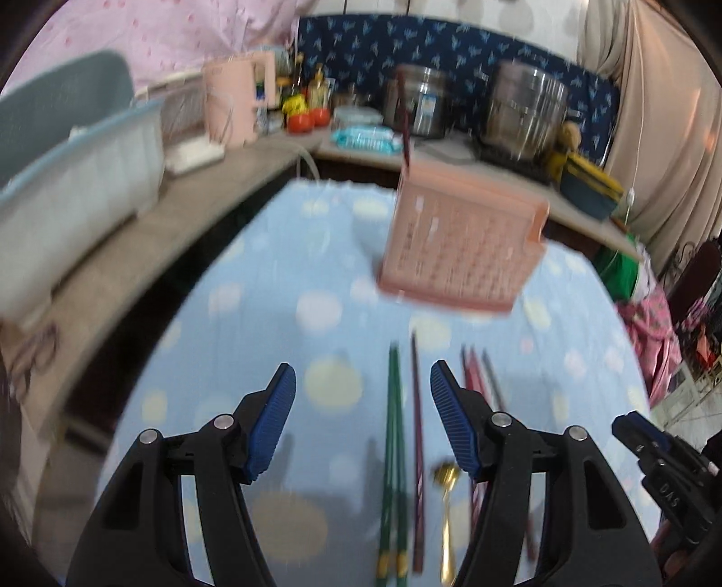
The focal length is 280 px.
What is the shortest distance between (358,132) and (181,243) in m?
0.559

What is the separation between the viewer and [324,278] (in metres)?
0.330

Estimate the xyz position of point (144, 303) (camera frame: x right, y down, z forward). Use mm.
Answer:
(-278, 14, 276)

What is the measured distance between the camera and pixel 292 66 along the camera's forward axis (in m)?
0.897

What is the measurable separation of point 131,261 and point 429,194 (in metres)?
0.357

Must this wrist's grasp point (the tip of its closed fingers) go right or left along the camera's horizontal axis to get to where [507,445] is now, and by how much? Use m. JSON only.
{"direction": "right", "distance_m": 0.040}

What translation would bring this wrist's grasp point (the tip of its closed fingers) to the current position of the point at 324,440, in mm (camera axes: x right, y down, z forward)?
(-30, 87, 74)

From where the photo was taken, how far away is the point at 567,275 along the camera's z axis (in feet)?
1.380

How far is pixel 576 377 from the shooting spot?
26.4 cm

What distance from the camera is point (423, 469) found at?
7.62 inches

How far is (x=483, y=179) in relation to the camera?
274 millimetres

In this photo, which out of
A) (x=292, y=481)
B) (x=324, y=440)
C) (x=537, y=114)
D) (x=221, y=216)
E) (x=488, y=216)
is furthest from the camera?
(x=537, y=114)

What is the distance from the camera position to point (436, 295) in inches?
12.40

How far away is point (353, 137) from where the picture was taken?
653 mm

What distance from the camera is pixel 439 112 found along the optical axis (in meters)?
0.769

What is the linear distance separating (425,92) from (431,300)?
773mm

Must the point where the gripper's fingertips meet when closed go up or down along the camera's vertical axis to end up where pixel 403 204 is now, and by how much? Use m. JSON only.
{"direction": "up", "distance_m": 0.118}

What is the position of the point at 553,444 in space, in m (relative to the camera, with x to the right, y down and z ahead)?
(0.060, 0.047, 0.061)

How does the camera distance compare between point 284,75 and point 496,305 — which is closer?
point 496,305

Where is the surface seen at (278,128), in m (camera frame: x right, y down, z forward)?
(-0.276, -0.548, 0.780)

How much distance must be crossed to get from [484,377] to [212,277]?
33.6 cm

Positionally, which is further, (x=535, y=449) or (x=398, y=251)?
(x=398, y=251)

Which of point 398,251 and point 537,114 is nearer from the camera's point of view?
point 398,251

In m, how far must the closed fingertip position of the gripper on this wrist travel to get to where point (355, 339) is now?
0.148

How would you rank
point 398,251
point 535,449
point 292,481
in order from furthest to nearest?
1. point 398,251
2. point 292,481
3. point 535,449

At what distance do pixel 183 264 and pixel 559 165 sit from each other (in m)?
1.149

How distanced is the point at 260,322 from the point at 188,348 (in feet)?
0.276
